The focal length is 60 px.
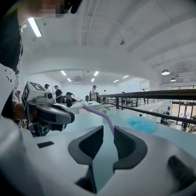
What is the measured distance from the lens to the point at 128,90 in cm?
480.9

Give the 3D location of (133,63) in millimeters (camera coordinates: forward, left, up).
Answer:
(3101, -2295, 2330)

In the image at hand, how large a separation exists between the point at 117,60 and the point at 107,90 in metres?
3.199

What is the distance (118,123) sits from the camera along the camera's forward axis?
0.458 meters

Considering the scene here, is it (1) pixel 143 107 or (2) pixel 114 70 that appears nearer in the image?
(2) pixel 114 70

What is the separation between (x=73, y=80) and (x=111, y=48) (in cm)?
478.0

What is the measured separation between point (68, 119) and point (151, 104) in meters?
6.173

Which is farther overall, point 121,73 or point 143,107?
point 143,107

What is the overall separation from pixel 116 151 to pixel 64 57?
342.8 centimetres

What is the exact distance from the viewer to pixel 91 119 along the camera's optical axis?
2.045 ft

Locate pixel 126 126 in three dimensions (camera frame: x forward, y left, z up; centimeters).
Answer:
(38.8, -21.8, -22.4)

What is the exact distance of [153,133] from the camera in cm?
22.3

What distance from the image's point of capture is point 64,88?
6.006 m

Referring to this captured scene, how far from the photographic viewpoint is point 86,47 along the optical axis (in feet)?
7.927

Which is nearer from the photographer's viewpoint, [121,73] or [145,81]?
[121,73]

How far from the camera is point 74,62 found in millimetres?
2408

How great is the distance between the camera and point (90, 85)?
6282 millimetres
